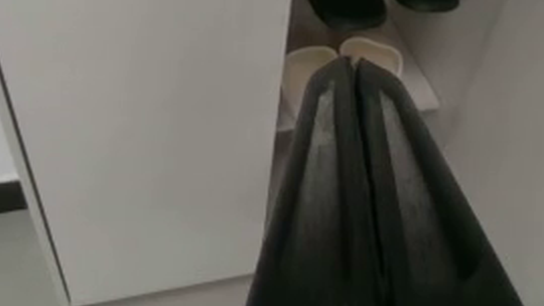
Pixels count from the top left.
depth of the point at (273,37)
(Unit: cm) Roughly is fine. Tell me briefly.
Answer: The range from the camera to the point at (273,37) is 65 centimetres.
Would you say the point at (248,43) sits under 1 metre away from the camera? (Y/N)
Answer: Y.
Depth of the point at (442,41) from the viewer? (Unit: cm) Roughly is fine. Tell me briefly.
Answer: The distance from the camera to the point at (442,41) is 93 centimetres.
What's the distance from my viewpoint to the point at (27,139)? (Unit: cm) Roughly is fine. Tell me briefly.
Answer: The camera sees the point at (27,139) at a depth of 66 centimetres.
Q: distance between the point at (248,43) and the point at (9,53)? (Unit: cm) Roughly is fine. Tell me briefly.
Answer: From the point at (248,43) to the point at (9,53) it is 22 centimetres.
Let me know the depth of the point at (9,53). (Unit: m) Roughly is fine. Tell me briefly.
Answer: Looking through the camera, the point at (9,53) is about 0.58 metres away.
